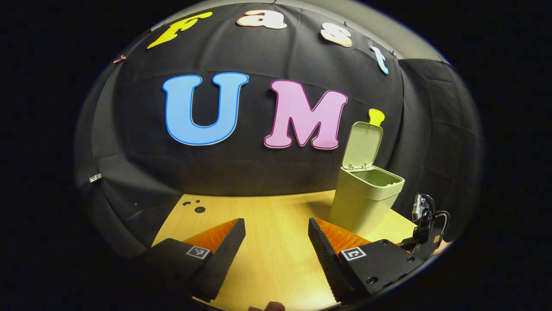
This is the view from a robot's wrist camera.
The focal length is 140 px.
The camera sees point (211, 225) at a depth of 44 centimetres.
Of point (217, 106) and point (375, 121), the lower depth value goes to point (217, 106).
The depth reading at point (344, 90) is 52 centimetres.
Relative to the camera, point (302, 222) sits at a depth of 51 centimetres.
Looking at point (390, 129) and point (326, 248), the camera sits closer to point (326, 248).
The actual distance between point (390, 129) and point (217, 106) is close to 101 centimetres.
